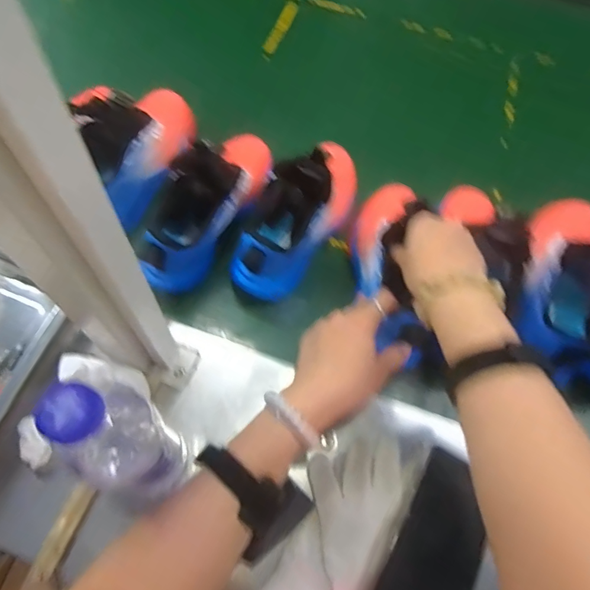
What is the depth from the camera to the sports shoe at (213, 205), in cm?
51.0
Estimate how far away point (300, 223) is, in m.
0.461
